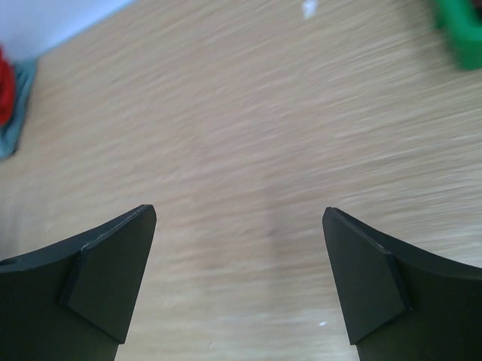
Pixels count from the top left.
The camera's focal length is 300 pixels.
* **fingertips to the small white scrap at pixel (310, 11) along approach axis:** 29.8 cm.
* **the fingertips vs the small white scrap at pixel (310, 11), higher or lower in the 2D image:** Lower.
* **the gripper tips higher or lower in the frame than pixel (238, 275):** Higher.
